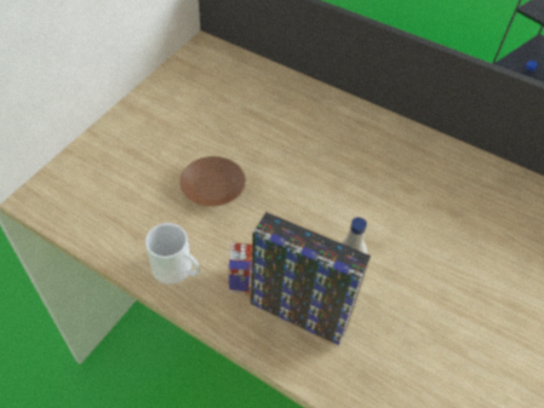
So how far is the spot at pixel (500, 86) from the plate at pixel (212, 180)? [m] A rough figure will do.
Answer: 0.7
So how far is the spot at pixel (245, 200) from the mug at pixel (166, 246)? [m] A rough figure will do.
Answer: 0.2
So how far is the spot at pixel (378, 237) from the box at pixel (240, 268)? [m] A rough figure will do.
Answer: 0.4
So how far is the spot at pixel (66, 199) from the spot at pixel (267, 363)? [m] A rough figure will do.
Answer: 0.6
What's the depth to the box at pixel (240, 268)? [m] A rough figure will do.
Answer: 1.2
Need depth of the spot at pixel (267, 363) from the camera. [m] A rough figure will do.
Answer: 1.2
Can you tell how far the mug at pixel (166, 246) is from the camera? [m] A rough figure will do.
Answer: 1.3
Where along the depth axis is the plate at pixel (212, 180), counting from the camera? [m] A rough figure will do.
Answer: 1.5
